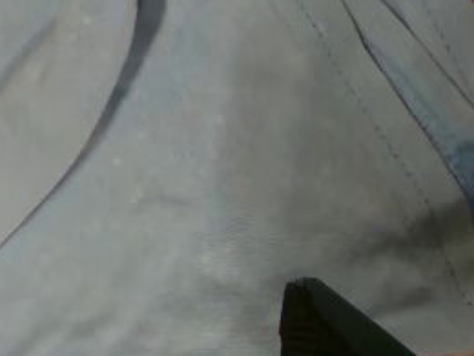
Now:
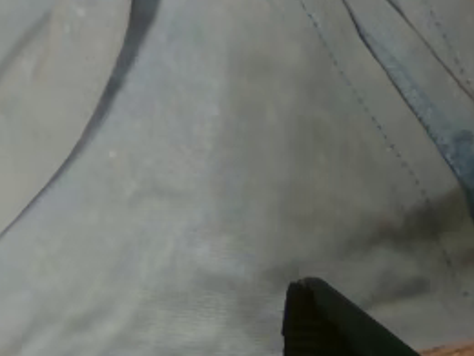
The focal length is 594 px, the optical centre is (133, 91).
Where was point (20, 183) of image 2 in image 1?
[25, 190]
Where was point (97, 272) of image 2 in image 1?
[101, 279]
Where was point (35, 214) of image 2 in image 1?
[39, 221]
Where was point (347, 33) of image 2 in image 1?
[351, 43]
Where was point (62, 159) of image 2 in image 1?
[67, 166]
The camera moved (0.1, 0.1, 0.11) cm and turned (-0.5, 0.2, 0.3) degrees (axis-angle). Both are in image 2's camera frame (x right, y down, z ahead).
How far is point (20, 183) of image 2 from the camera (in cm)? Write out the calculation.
In image 1: (25, 190)
Lens distortion: small
With the camera's turn undone = (25, 190) rotated by (0.5, -0.2, -0.3) degrees = (24, 185)
Shift in x = 24 - 20 = 4 px, too small to triangulate
Depth by eye ≈ 21.1 cm
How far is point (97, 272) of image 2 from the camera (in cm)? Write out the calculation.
In image 1: (101, 279)
Lens distortion: small
With the camera's turn undone = (101, 279) rotated by (0.5, -0.2, -0.3) degrees = (100, 274)
Shift in x = 100 - 97 = 3 px, too small to triangulate
Depth by eye ≈ 21.0 cm
